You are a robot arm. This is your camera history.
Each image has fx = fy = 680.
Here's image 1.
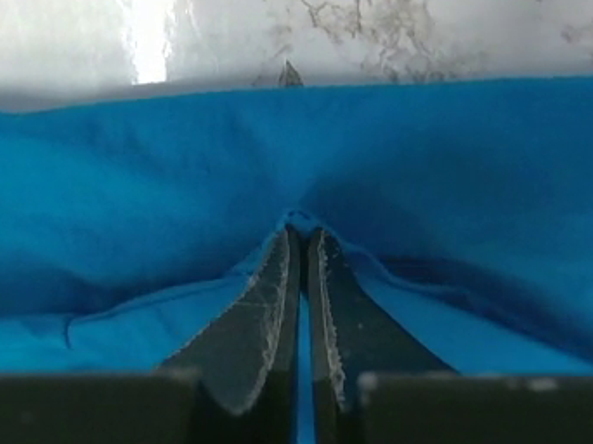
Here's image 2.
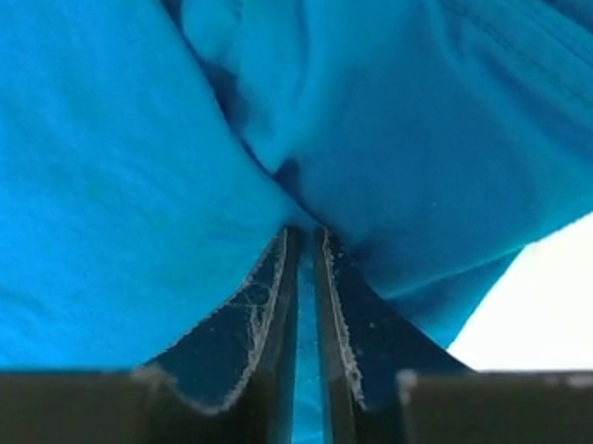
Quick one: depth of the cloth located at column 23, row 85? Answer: 0.155 metres
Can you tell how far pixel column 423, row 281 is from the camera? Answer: 0.140 metres
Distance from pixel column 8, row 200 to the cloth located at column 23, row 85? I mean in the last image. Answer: 0.029 metres
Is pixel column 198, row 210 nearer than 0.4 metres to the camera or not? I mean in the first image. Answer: yes
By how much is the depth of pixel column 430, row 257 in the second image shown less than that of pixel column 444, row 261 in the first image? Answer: 0.024 metres
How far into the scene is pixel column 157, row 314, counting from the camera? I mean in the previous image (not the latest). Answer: 0.177 metres
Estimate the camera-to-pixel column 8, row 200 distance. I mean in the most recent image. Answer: 0.166 metres
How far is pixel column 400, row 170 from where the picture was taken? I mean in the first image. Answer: 0.154 metres
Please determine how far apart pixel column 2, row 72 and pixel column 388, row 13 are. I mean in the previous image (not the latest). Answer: 0.099 metres
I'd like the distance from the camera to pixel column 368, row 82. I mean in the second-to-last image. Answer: 0.155 metres
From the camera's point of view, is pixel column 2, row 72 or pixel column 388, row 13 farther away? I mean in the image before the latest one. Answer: pixel column 2, row 72
